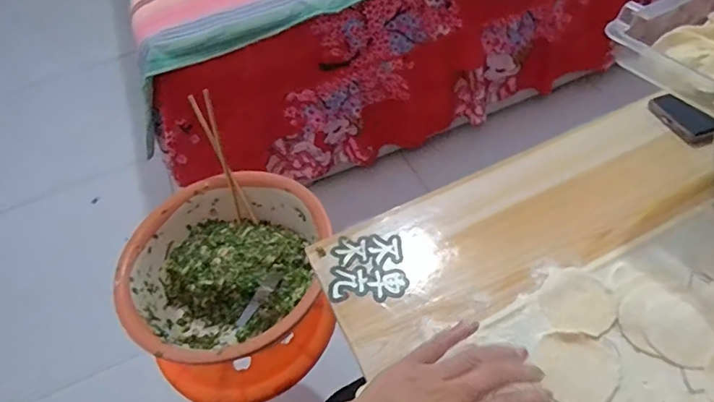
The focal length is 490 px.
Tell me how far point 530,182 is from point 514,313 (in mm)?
162

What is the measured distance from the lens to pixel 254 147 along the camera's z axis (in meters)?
1.083

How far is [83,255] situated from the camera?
4.561 feet

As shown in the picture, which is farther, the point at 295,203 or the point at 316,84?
the point at 316,84

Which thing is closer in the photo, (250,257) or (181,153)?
(250,257)

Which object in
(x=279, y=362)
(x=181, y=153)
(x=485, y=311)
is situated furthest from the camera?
(x=181, y=153)

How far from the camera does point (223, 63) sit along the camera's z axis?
92.5cm

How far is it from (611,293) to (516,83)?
947 millimetres

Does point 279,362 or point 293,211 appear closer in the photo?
point 279,362

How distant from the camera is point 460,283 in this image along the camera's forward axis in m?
0.463

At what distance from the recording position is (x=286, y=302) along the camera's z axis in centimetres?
68.6

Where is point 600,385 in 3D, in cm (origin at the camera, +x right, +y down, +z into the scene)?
(19.4, 14.6, 38.8)

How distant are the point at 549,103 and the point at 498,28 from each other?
309mm

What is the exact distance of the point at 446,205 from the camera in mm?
528

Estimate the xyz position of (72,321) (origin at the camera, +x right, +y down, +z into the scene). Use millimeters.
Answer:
(-824, 349, 1419)

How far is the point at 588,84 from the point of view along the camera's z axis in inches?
52.65

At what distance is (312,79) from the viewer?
1030 mm

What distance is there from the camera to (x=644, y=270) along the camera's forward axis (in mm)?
443

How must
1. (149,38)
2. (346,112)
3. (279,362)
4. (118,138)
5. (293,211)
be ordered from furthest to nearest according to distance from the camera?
(118,138) > (346,112) > (149,38) > (293,211) > (279,362)

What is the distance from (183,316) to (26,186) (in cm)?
92.6

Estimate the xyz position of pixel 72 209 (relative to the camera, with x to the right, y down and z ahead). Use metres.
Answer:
(-0.787, 0.023, 1.354)

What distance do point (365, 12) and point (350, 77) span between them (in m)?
0.141

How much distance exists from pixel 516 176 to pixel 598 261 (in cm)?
12.7
